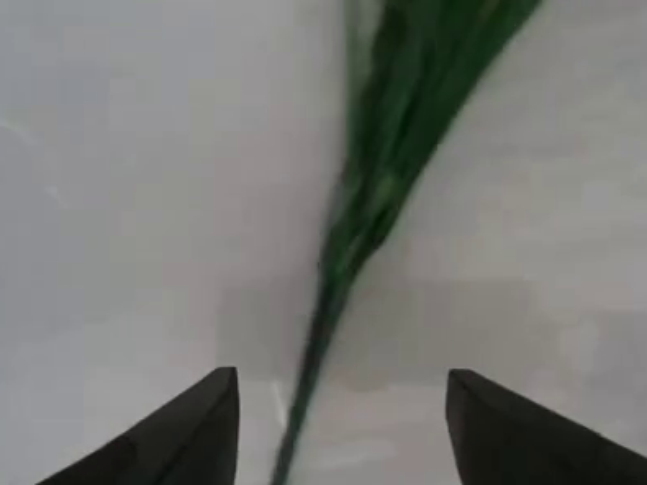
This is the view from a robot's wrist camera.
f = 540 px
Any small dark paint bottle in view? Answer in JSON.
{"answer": false}
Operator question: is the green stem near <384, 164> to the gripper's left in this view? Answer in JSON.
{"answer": false}
